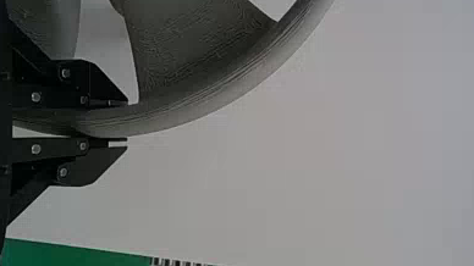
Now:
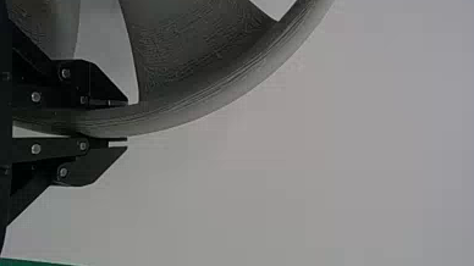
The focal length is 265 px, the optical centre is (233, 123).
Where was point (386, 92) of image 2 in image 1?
[348, 110]
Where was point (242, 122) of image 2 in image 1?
[228, 133]
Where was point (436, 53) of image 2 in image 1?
[390, 78]
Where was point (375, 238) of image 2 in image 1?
[336, 230]
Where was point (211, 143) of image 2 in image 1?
[203, 150]
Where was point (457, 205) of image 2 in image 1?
[404, 204]
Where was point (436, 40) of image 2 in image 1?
[390, 68]
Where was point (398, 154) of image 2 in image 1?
[357, 161]
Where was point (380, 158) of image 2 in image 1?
[342, 164]
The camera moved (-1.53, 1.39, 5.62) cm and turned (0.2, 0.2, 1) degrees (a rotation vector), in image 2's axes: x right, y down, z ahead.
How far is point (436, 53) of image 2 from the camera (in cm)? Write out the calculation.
Same point in image 1: (390, 78)
Lens distortion: small
Corrected for the turn = (390, 78) rotated by (-0.2, -0.2, -1) degrees = (388, 76)
Disparity in x = 388 - 436 = -48 px
Pixels from centre = 388 - 233 = 155 px
Depth = (focal length · move right - pixels from centre · move ahead) / disparity = (265 · (-1.53) - 155 · 5.62) / (-48) = (-405.45 - 871.1) / (-48) = -1276.55 / (-48) = 26.6 cm
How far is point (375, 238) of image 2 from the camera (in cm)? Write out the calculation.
Same point in image 1: (336, 230)
Lens distortion: small
Corrected for the turn = (336, 230) rotated by (-0.2, -0.2, -1) degrees = (337, 229)
Disparity in x = 337 - 375 = -38 px
Pixels from centre = 337 - 233 = 104 px
Depth = (focal length · move right - pixels from centre · move ahead) / disparity = (265 · (-1.53) - 104 · 5.62) / (-38) = (-405.45 - 584.48) / (-38) = -989.93 / (-38) = 26.1 cm
